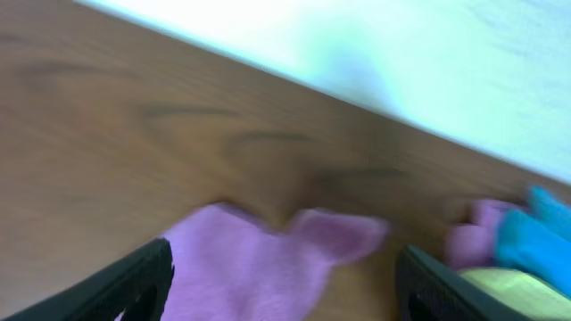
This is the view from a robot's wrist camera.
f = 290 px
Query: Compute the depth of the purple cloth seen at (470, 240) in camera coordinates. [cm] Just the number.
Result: 29.8
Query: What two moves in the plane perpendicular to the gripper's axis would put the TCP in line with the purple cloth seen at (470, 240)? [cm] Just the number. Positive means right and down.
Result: 19.4, 12.9
